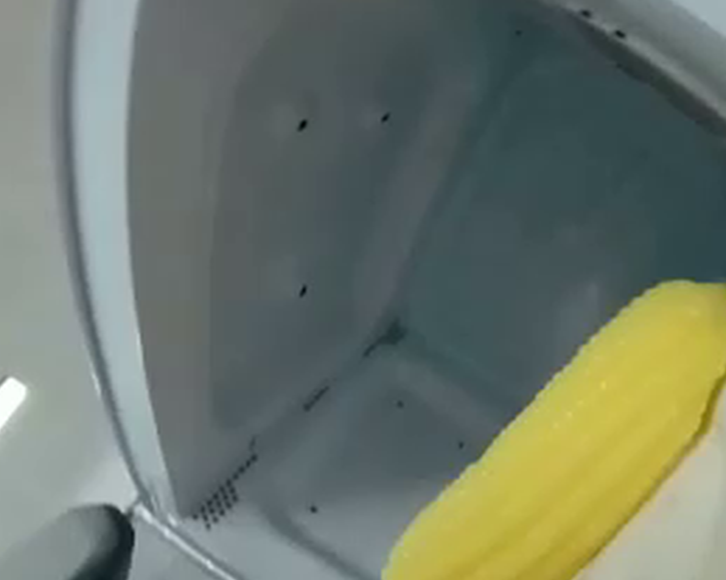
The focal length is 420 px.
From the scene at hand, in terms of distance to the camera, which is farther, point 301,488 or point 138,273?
point 301,488

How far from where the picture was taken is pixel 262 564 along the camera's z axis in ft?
0.74

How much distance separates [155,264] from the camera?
0.443 feet

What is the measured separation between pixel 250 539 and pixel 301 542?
3.1 centimetres

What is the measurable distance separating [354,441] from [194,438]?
0.14m

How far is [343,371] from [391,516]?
0.13 metres

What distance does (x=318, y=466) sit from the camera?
0.955 ft

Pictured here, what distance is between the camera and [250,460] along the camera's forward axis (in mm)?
277

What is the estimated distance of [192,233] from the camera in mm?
145

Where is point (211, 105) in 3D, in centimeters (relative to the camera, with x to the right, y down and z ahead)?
(-4.3, -5.1, 12.2)

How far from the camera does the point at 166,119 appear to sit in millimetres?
111

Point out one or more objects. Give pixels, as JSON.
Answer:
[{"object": "corn", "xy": [567, 472]}]

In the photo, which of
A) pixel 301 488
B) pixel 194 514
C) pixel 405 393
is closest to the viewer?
pixel 194 514

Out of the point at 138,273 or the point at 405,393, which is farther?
the point at 405,393

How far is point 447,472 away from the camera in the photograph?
12.43 inches

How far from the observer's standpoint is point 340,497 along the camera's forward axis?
0.903 ft

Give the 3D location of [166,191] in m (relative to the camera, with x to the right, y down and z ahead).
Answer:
(-0.055, -0.028, 0.125)

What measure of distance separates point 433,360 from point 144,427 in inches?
10.88
